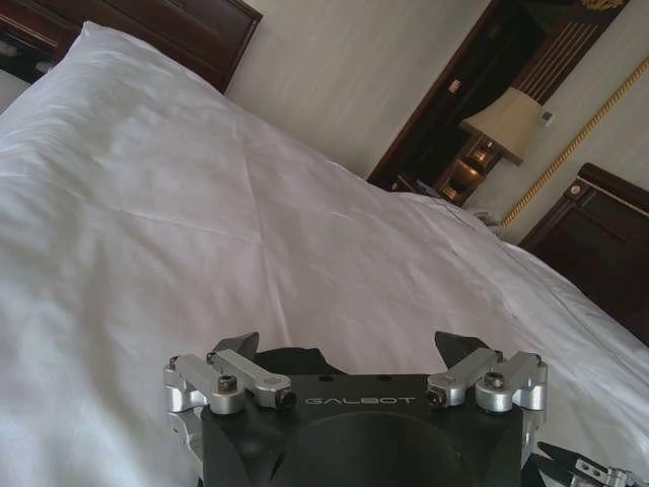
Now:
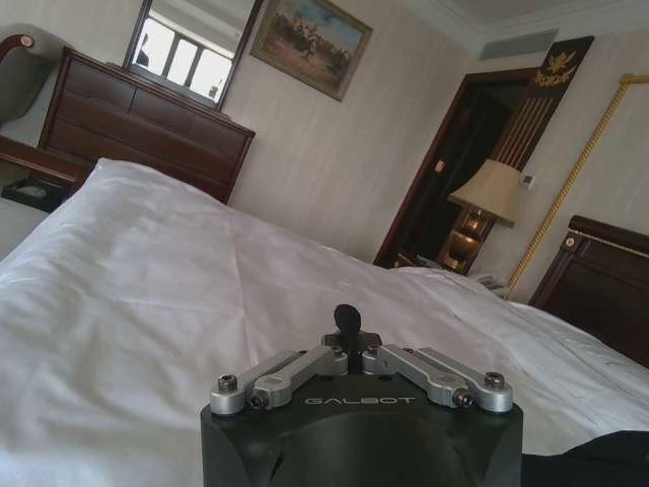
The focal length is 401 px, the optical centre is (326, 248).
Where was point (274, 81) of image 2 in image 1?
out of view
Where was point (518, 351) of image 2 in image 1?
[513, 297]
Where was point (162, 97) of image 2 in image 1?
out of view
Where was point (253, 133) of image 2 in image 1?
[259, 16]
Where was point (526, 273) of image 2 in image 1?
[522, 214]
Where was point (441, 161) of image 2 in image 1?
[457, 81]
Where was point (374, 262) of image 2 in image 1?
[369, 180]
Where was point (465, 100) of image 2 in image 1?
[498, 14]
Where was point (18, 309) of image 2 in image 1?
[7, 216]
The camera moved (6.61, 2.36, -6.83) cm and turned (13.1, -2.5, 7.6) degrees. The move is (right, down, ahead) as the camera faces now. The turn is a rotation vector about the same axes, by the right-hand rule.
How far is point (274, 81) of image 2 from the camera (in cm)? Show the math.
Same point in image 1: out of view, so can't triangulate
Depth ≈ 311.8 cm
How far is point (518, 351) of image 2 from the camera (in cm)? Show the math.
Same point in image 1: (513, 297)
Lens distortion: small
Without the rotation = (513, 297) rotated by (-13.1, 2.5, -7.6) degrees = (556, 367)
Parallax in x = 556 - 518 = 38 px
Pixels from centre = 556 - 326 = 230 px
Depth = (focal length · move right - pixels from centre · move ahead) / parallax = (401 · 6.61 - 230 · (-6.83)) / 38 = (2650.61 - (-1570.9)) / 38 = 4221.51 / 38 = 111.1 cm
